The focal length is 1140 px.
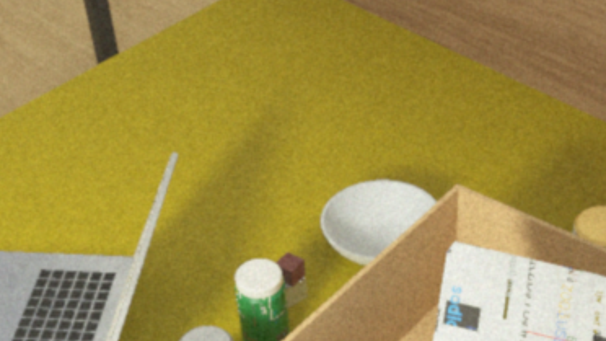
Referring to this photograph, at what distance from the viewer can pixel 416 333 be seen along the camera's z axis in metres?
1.446

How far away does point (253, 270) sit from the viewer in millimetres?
1399

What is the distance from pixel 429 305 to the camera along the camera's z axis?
4.810 ft

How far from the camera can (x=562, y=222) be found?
1595mm

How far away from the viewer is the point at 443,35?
6.359 ft

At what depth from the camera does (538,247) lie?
136.5cm

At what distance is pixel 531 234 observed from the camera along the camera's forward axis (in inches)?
53.58
